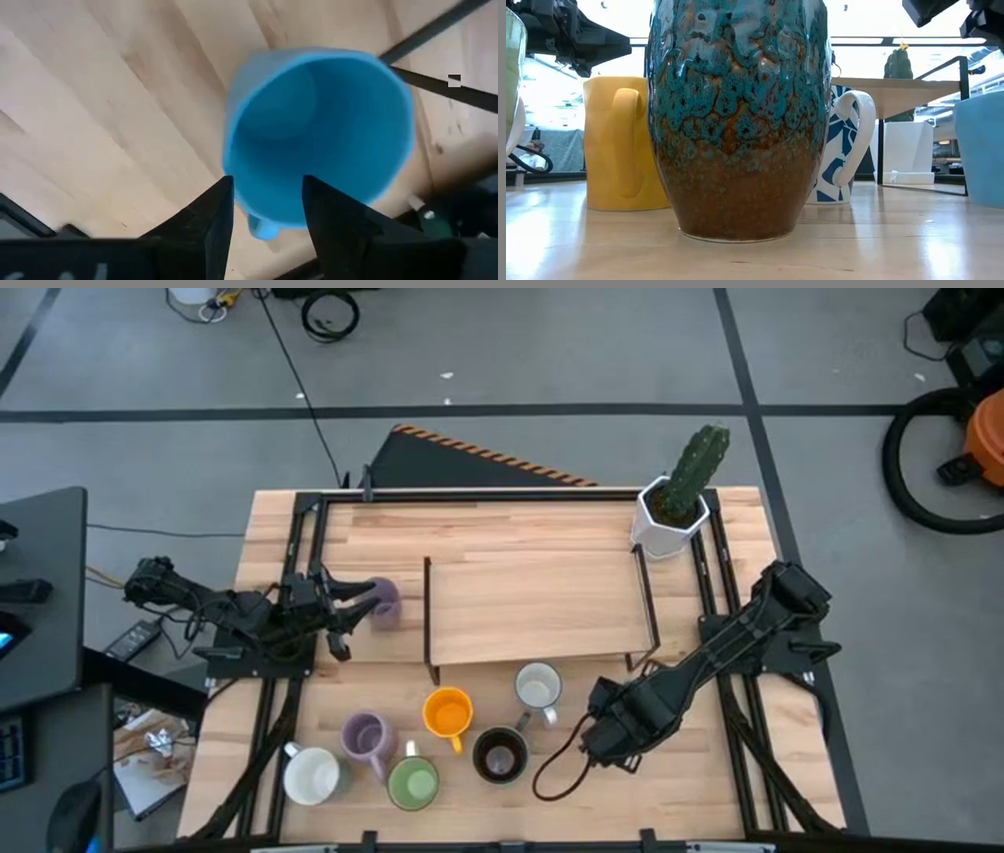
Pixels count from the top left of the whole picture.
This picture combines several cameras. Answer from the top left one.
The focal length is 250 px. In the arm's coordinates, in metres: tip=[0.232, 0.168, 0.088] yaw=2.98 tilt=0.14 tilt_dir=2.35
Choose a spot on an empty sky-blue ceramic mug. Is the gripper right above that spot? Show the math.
Empty sky-blue ceramic mug: pixel (319, 133)
Where the gripper would land: (246, 112)
Error right in the image: about 0.052 m
Error up in the image: about -0.011 m
Image right, in the arm's axes = (cos(yaw), sin(yaw)) = (cos(2.98), sin(2.98)) = (-0.987, 0.161)
Image up, in the arm's axes = (-sin(yaw), cos(yaw)) = (-0.161, -0.987)
Move = error right * image right + error up * image up = 0.052 * (-0.987, 0.161) + (-0.011) * (-0.161, -0.987) = (-0.050, 0.019) m
Goal = tip + move = (0.232, 0.168) + (-0.050, 0.019) = (0.182, 0.187) m
Length of the move = sqrt((-0.050)^2 + 0.019^2) = 0.053 m
Lined up (within 0.02 m)? 0.053 >= 0.02, so no
